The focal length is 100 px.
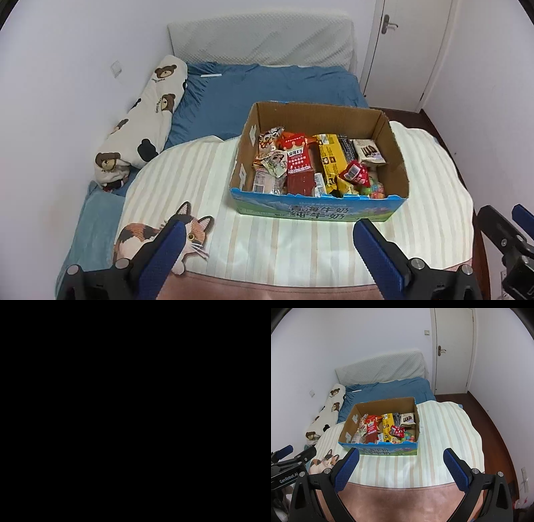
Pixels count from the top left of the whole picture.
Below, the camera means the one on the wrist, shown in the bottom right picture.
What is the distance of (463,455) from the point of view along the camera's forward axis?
34.8cm

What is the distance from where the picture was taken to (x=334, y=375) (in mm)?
1490

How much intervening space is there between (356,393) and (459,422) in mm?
1541

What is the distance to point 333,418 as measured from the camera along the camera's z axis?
3.561 ft

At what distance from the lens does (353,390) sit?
1.613 m

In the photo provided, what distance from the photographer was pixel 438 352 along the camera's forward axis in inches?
57.38

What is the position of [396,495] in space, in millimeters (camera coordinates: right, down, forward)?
(-23, 298, 304)

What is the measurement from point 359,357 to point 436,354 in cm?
128.5

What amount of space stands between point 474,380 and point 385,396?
178.7 centimetres

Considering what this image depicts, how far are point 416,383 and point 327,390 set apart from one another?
1407mm

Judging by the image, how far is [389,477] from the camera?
356mm

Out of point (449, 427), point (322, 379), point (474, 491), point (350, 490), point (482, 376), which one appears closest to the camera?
point (474, 491)

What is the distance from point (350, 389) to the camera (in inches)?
63.46

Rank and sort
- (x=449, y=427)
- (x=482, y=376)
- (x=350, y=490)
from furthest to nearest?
(x=482, y=376) > (x=449, y=427) > (x=350, y=490)

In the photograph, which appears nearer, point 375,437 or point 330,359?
point 375,437

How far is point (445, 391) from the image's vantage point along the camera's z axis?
6.662 ft

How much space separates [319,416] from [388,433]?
3.761 feet

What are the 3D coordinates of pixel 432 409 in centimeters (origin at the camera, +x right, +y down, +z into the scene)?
(16.5, -2.9, 55.7)

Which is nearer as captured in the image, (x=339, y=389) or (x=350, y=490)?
(x=350, y=490)

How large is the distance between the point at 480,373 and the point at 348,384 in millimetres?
2485

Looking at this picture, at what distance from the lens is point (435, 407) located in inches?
22.15

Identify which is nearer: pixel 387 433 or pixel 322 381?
pixel 387 433

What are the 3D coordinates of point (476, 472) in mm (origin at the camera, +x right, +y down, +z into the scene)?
(62, 47, 61)
